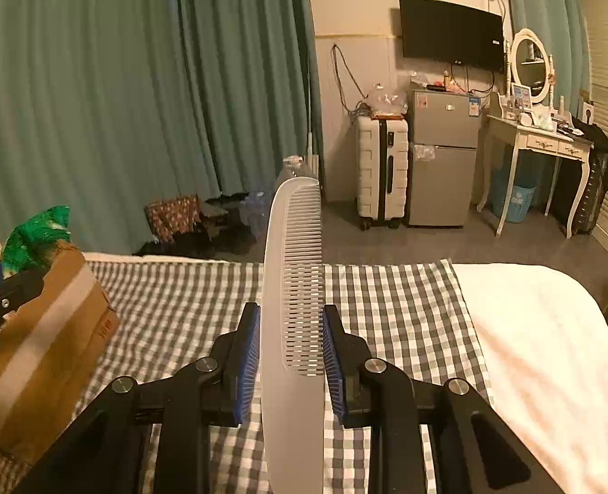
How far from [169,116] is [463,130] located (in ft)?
5.84

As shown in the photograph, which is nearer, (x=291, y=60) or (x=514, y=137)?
(x=514, y=137)

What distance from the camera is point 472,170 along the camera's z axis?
4.409ft

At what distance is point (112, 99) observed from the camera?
103.5cm

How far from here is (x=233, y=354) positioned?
8.2cm

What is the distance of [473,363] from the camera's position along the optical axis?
9.67 inches

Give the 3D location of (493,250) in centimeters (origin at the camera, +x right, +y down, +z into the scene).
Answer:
(109.4, 2.8, 136.0)

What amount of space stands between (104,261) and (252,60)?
5.511 feet

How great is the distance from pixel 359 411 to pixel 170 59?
80.91 inches

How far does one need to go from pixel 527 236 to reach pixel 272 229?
1.97m

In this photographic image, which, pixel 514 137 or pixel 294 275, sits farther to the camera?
pixel 514 137

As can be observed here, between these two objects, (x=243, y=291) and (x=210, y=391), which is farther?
(x=243, y=291)

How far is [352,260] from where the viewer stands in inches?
56.04

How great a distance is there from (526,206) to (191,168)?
239.0 cm

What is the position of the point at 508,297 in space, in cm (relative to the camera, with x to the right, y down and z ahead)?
(28.7, 7.2, 31.4)

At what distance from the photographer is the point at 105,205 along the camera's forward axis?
1094 mm

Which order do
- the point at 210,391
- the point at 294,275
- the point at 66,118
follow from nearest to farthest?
the point at 210,391
the point at 294,275
the point at 66,118

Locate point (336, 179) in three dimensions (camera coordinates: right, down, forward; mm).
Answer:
(228, -469, 1921)

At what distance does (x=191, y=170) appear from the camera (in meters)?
1.86

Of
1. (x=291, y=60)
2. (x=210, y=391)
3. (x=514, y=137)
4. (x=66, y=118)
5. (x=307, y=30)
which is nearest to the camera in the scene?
(x=210, y=391)

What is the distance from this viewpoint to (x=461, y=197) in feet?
4.74

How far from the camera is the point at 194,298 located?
375 mm

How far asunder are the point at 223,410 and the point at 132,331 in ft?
1.14
